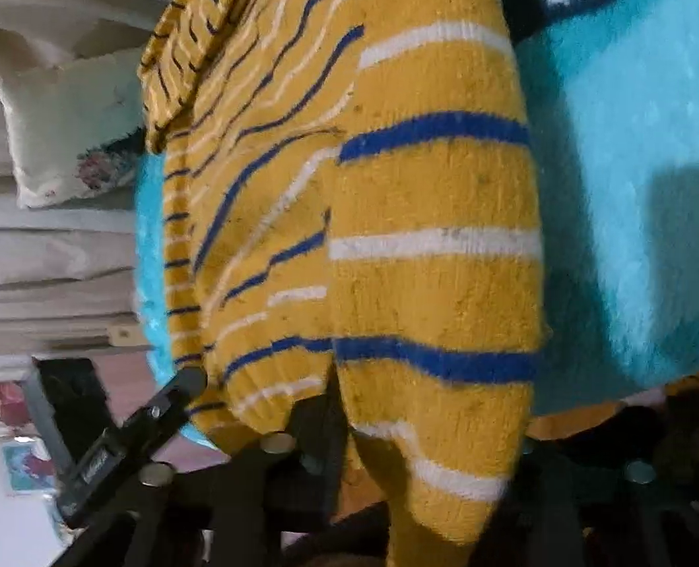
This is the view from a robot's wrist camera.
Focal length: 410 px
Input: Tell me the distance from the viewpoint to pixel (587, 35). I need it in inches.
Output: Pixel (587, 35) sits about 2.7 in away.
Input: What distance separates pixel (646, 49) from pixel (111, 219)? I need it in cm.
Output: Looks like 88.8 cm.
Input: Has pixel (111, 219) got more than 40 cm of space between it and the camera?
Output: Yes
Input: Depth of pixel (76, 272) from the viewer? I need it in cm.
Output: I'd say 93.0 cm.
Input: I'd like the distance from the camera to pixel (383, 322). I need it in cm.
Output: About 7.7 cm.
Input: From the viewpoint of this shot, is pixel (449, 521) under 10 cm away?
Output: Yes
